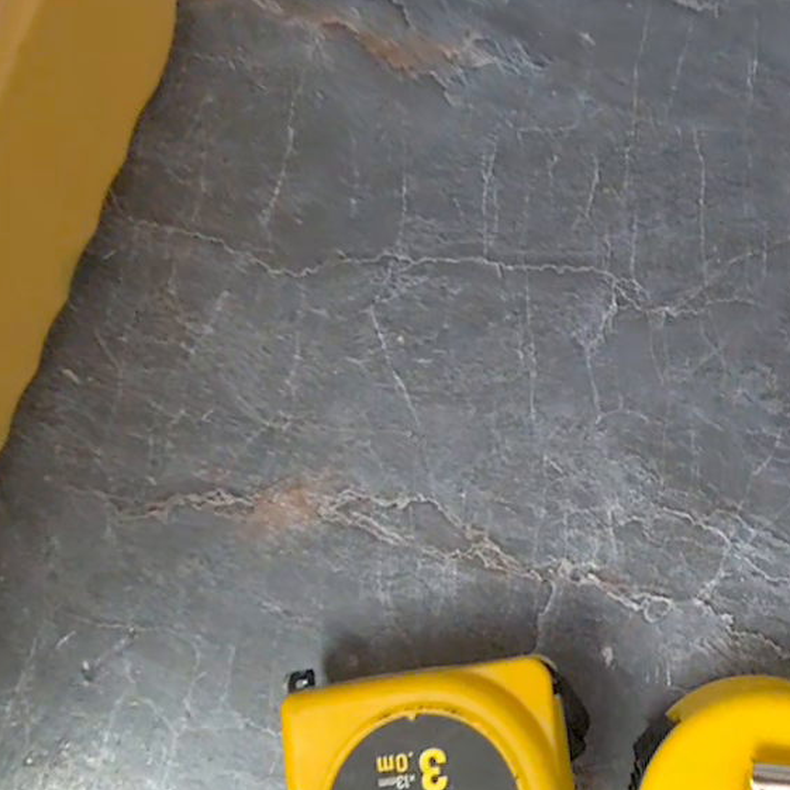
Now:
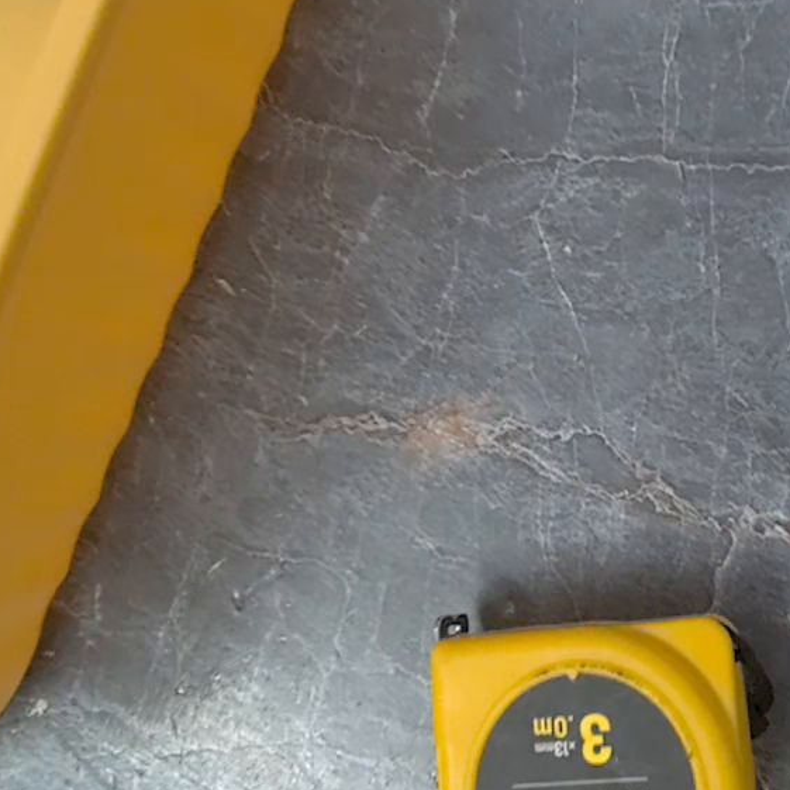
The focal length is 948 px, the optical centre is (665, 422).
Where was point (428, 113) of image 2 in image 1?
[269, 218]
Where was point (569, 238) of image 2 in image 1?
[402, 329]
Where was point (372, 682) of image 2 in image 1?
[222, 738]
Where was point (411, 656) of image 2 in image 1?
[260, 711]
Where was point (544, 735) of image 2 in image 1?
[386, 771]
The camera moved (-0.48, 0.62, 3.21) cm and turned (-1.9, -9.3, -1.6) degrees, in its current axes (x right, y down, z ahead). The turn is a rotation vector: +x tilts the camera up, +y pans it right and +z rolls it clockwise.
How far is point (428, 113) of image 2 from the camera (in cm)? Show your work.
In image 1: (269, 218)
Lens distortion: small, but non-square pixels can throw off triangulation
Depth ~ 19.5 cm
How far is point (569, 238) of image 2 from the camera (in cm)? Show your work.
In image 1: (402, 329)
Lens distortion: small, but non-square pixels can throw off triangulation
Depth ~ 19.2 cm
